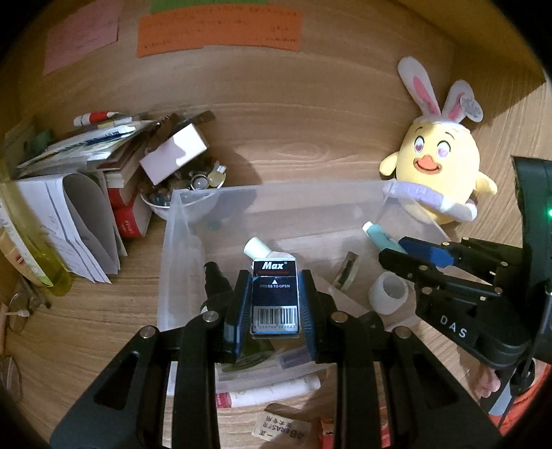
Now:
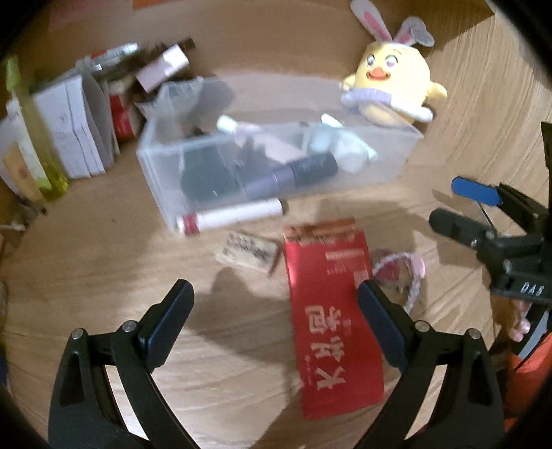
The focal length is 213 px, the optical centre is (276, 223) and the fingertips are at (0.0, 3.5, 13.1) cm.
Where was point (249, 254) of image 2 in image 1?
[285, 435]
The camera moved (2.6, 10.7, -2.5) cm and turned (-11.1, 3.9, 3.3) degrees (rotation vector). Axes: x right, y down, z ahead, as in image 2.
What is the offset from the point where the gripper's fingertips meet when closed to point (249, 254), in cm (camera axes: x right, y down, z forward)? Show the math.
Match in image 1: (285, 435)
Lens distortion: too large to triangulate
Depth by eye ≈ 14.5 cm
Right of the camera = (x - centre x) · depth / focal length = (249 - 276) · 14.5 / 213 = -1.8 cm
Down from the camera = (y - centre y) · depth / focal length = (254 - 223) · 14.5 / 213 = 2.1 cm
From the fingertips = (right, down, depth) - fingertips = (-1.8, 2.1, 14.5) - (0.0, 3.5, 13.1) = (-1.8, -1.4, 1.4) cm
Would closing now pinch that exact spot? no
